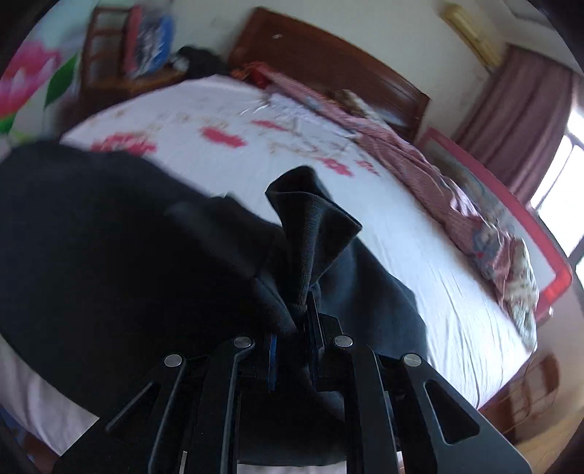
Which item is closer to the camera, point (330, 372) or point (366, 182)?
point (330, 372)

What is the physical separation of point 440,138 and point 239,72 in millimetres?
1648

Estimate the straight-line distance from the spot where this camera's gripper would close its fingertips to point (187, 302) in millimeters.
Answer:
85

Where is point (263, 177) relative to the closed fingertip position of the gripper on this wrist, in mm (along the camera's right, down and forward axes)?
(-47, -145, 223)

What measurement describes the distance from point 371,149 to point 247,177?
2.562 ft

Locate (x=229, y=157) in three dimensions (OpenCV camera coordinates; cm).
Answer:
(-10.6, -14.6, 35.1)

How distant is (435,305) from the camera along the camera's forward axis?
1.046ft

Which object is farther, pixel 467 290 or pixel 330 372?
pixel 467 290

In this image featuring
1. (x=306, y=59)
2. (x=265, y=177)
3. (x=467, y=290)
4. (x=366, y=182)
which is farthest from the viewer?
(x=306, y=59)

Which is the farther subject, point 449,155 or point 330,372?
point 449,155

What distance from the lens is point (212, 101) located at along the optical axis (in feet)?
1.85

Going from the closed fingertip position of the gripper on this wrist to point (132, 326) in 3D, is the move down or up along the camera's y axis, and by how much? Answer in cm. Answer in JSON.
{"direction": "down", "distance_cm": 2.5}

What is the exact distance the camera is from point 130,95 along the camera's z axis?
56.6 cm

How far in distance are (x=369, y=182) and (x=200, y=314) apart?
562mm

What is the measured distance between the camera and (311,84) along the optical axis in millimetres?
1464

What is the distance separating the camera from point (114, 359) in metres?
0.10

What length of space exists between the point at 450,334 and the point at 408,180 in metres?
0.66

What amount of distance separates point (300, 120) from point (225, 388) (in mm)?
934

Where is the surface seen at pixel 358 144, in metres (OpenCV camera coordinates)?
(0.308, -0.464, 0.940)

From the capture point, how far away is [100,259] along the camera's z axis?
0.14m

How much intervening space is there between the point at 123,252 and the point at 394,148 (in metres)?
1.08

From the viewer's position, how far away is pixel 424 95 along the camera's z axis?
152.2 centimetres

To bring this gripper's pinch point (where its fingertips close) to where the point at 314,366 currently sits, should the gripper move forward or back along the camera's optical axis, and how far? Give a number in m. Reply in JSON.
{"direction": "back", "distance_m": 0.058}

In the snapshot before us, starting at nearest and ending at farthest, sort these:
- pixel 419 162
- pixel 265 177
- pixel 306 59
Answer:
pixel 265 177, pixel 419 162, pixel 306 59

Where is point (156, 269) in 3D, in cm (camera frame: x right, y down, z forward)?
(-11.3, 2.2, 16.3)

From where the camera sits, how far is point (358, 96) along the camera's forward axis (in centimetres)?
154.6

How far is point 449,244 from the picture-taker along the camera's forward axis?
0.57 metres
